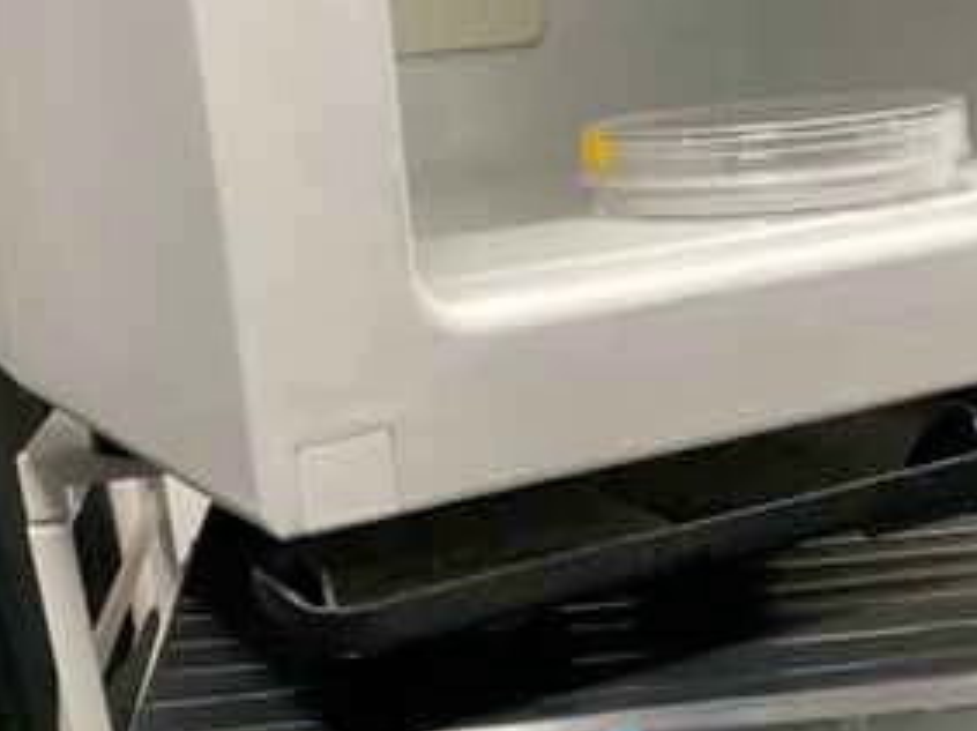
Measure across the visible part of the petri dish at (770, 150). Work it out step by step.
Physical size ~ 9.1 cm
Edge pixels: (580, 168), (967, 147)
Apparent size = sqrt((967 - 580)**2 + (168 - 147)**2) = 388 px
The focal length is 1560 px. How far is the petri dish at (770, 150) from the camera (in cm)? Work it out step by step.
Distance from the camera = focal length * physical size / apparent size = 1560 * 9.1 / 388 = 36.6 cm
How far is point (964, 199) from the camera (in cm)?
36.6
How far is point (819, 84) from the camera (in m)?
0.578
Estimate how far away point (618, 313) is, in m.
0.296
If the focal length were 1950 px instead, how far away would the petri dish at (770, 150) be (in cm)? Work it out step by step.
Distance from the camera = focal length * physical size / apparent size = 1950 * 9.1 / 388 = 45.7 cm
